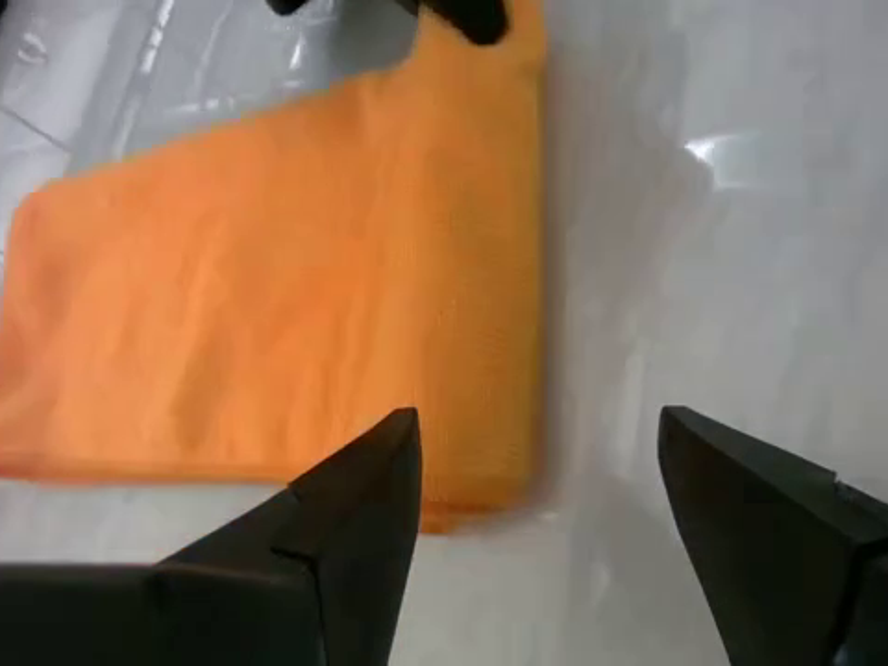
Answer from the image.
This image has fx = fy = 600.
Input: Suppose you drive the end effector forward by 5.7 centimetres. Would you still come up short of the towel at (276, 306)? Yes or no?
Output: Yes.
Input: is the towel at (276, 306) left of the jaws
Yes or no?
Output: Yes.
